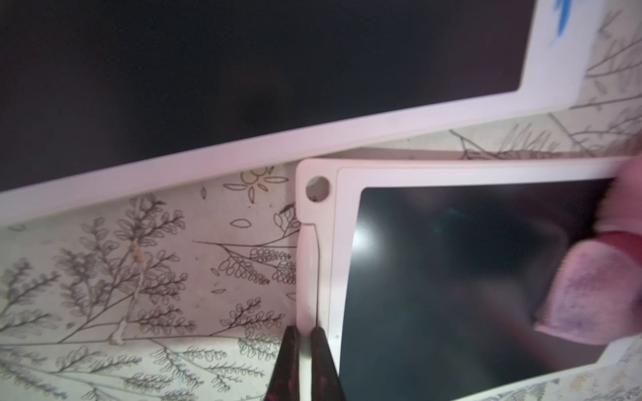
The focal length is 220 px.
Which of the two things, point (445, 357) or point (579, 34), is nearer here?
point (579, 34)

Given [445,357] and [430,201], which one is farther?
[445,357]

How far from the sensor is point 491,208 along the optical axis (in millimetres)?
82

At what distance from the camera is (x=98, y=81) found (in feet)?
0.16

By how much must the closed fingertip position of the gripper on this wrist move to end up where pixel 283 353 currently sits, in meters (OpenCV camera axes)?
(-0.011, -0.004, -0.019)

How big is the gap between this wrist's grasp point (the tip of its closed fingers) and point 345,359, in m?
0.02

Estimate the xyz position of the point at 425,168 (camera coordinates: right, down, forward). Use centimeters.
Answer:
(3.5, -1.1, 7.1)

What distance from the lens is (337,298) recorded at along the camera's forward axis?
8.5 centimetres

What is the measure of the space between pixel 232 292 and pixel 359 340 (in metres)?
0.06

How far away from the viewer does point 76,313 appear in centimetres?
6.9

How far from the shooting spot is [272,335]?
8.8 centimetres

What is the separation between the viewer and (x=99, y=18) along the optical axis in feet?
0.15

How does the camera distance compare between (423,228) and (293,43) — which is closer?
(293,43)

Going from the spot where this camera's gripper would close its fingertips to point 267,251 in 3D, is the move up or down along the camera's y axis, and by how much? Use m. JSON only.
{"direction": "up", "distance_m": 0.036}

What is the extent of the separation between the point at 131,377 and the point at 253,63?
0.11 meters

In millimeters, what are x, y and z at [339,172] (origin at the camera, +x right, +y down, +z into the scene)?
(7, -9, 66)

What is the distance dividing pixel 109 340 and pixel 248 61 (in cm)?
9.4

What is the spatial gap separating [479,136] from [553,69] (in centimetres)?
2.3

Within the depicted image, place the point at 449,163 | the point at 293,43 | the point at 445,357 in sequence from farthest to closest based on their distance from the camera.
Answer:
the point at 445,357 > the point at 449,163 > the point at 293,43

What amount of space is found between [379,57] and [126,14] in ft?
0.18

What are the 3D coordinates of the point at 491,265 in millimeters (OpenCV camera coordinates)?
(74, 23, 94)

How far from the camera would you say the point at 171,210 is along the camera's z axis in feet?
0.21

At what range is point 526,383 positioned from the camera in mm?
141

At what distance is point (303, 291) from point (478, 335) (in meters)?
0.10

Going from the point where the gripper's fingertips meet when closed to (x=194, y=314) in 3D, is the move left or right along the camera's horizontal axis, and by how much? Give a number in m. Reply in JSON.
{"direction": "left", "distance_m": 0.042}

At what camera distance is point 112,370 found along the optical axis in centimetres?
8.0

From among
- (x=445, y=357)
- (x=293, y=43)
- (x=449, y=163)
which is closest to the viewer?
(x=293, y=43)
